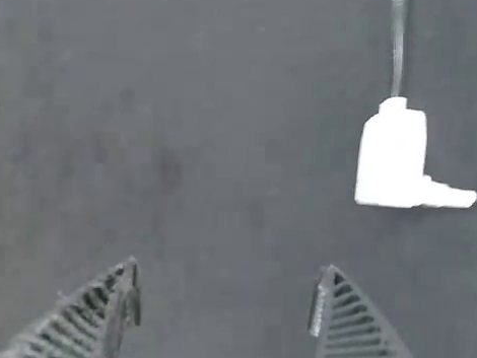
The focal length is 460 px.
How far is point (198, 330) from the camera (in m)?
0.263
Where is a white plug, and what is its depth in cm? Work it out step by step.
Position in the image: (392, 179)
Endpoints: (415, 110), (415, 206)
Span in pixels = 206 - 110 = 96 px
Actual span ≈ 5.0 cm
Depth = focal length · actual span / span in pixels = 460 · 5.0 / 96 = 24.0 cm
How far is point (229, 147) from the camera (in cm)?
25.6
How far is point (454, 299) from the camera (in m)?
0.263
